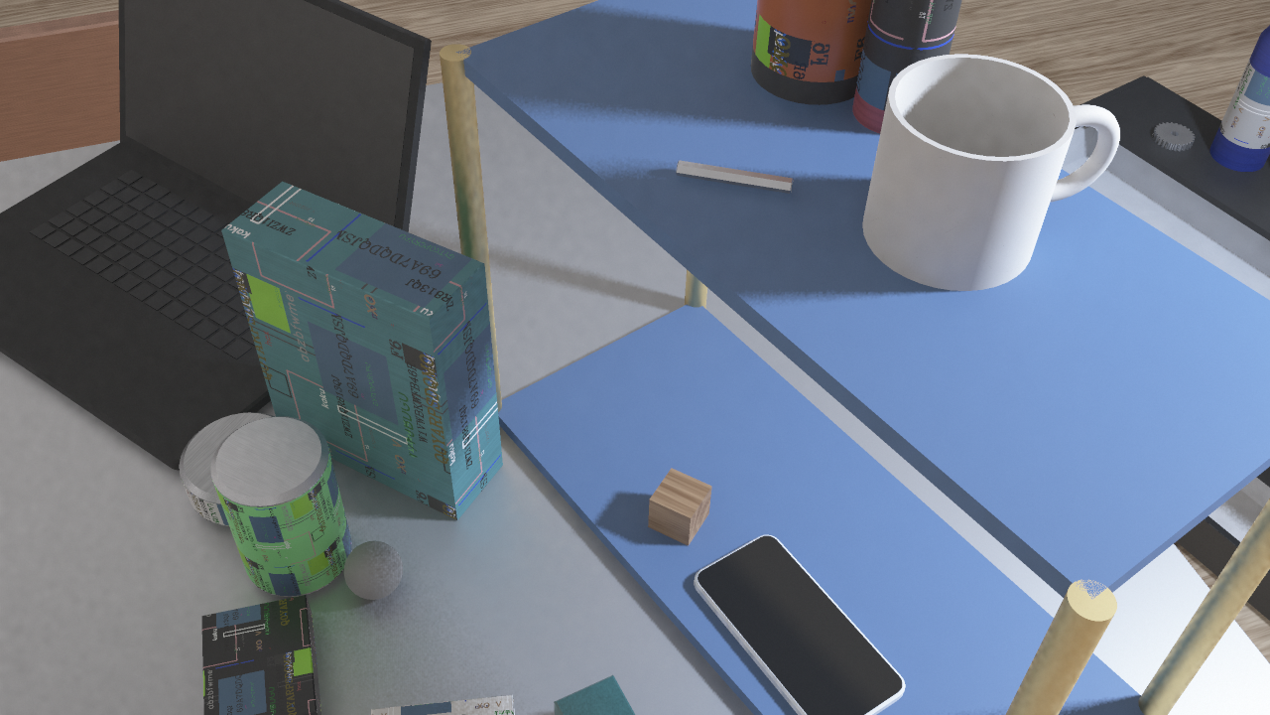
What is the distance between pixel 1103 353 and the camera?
55.6cm

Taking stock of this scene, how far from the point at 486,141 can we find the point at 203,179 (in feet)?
0.876

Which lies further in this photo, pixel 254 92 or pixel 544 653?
pixel 254 92

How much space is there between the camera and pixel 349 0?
2883mm

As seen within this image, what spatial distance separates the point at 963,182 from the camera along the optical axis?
21.17 inches

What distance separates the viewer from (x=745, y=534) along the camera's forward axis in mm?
864

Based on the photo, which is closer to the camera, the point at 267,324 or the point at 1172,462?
the point at 1172,462

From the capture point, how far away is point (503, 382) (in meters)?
0.976

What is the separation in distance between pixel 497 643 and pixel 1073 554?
0.441 metres

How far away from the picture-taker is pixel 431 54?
273.1cm

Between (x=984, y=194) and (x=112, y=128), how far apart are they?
1762mm

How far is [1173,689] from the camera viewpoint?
74.4cm

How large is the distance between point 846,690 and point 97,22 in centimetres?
160.1

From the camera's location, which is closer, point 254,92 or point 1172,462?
point 1172,462

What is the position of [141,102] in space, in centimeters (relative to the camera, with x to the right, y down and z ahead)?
(-45.8, -23.6, 112.9)

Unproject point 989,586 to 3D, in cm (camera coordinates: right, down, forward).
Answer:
(24.4, 15.8, 83.8)

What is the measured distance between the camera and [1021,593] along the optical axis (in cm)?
83.5
